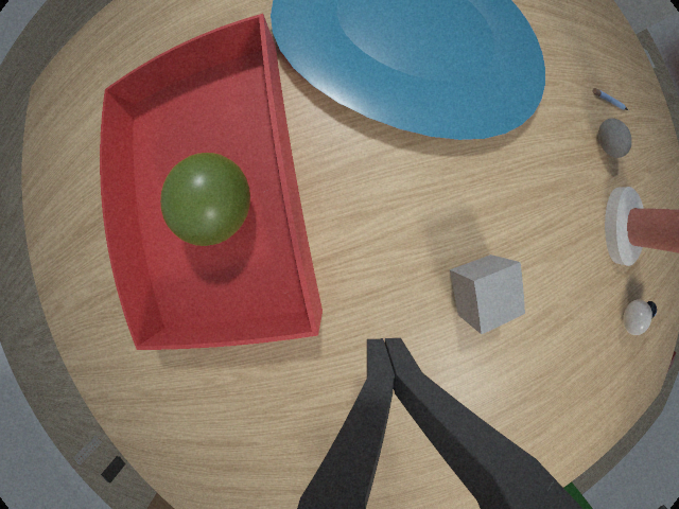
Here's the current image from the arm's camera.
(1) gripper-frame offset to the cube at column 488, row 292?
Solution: Right: 7.2 cm, up: 1.3 cm, forward: 3.6 cm
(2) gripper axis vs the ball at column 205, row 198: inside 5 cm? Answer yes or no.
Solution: No
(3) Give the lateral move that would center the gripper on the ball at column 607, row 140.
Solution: Right: 24.9 cm
